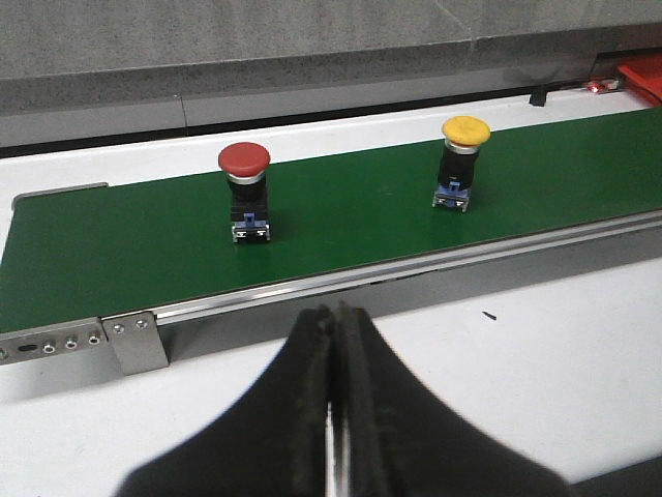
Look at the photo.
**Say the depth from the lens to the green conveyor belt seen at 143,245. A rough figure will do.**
around 0.40 meters

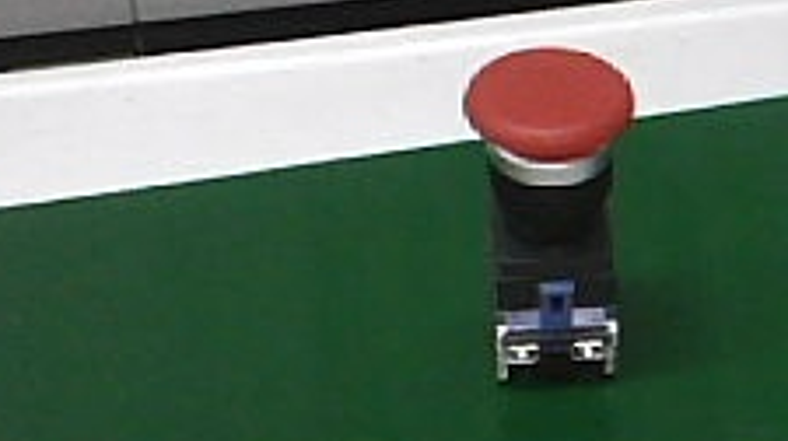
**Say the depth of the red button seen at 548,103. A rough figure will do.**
around 0.38 meters

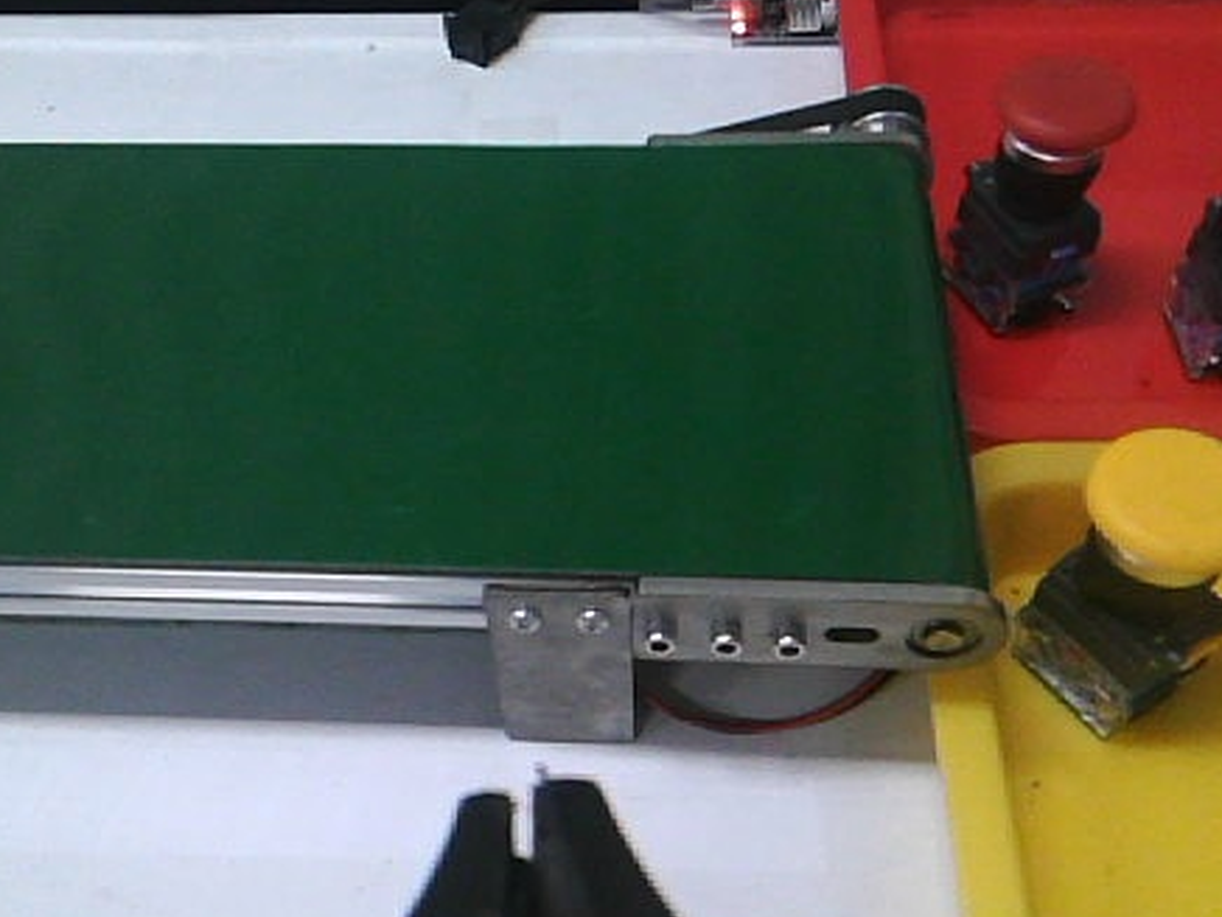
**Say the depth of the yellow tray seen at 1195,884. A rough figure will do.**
around 0.33 meters

